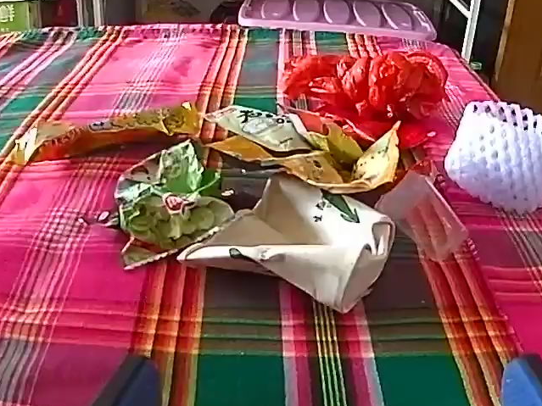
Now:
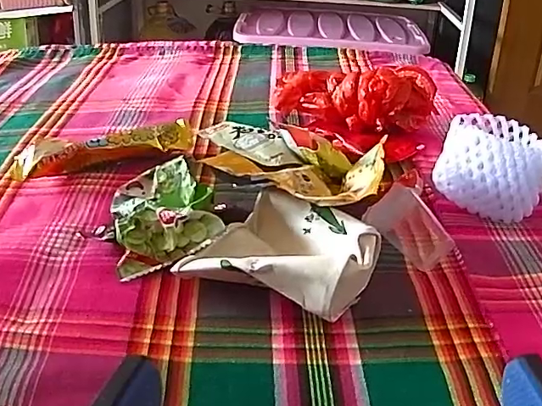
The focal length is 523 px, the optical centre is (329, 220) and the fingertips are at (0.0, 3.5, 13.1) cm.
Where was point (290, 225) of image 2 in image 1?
[300, 213]
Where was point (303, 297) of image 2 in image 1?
[314, 288]
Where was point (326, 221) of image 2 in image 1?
[337, 209]
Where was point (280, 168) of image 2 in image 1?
[289, 153]
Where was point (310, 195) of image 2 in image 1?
[322, 182]
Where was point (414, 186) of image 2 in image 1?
[428, 174]
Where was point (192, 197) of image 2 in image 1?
[200, 183]
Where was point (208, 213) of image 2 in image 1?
[216, 199]
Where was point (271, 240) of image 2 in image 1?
[280, 227]
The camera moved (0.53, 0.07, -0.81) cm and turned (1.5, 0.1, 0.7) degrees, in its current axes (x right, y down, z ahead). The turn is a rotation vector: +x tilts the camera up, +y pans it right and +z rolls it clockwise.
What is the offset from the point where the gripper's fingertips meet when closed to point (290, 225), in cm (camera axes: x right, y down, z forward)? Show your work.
Same point in image 1: (300, 213)
Lens distortion: small
Without the rotation = (300, 213) rotated by (-1.5, -0.1, -0.7) degrees = (299, 227)
Shift in x = 299 − 290 = 9 px, too small to triangulate
Depth ≈ 28.2 cm
Right of the camera = (x − centre x) × depth / focal length = (290 − 329) × 28.2 / 523 = -2.1 cm
Down from the camera = (y − centre y) × depth / focal length = (225 − 220) × 28.2 / 523 = 0.3 cm
From the fingertips = (right, down, depth) − fingertips = (-2.1, 0.3, 28.2) − (0.0, 3.5, 13.1) = (-2.1, -3.2, 15.1) cm
Between the fingers? no
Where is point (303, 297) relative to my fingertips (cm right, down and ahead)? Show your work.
Same point in image 1: (314, 288)
Lens distortion: small
Without the rotation = (314, 288) rotated by (-1.5, -0.1, -0.7) degrees = (314, 302)
Shift in x = 314 − 303 = 11 px
Pixels from centre = 314 − 329 = -15 px
Depth = (focal length × move right − pixels from centre × move ahead) / shift = (523 × 0.53 − (-15) × (-0.81)) / 11 = (277.19 − 12.15) / 11 = 265.04 / 11 = 24.1 cm
Right of the camera = (x − centre x) × depth / focal length = (303 − 329) × 24.1 / 523 = -1.2 cm
Down from the camera = (y − centre y) × depth / focal length = (297 − 220) × 24.1 / 523 = 3.5 cm
From the fingertips = (right, down, depth) − fingertips = (-1.2, 3.5, 24.1) − (0.0, 3.5, 13.1) = (-1.2, 0.0, 11.0) cm
Between the fingers? no
